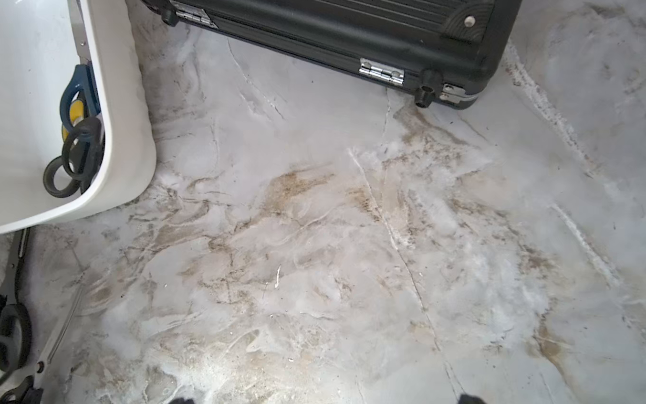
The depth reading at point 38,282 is 33 cm.
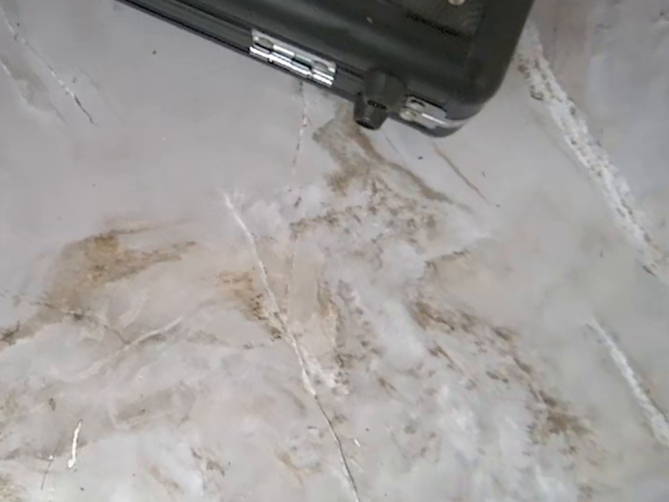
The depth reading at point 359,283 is 28 cm.
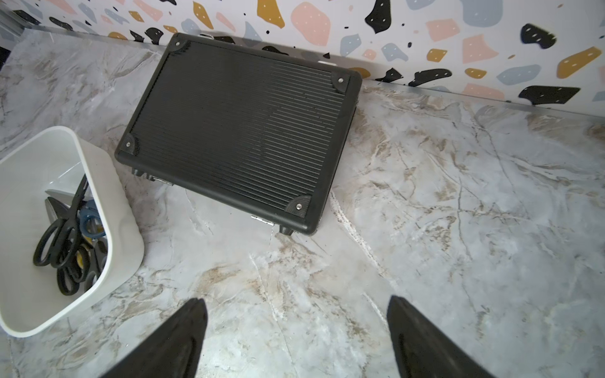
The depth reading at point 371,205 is 29 cm.
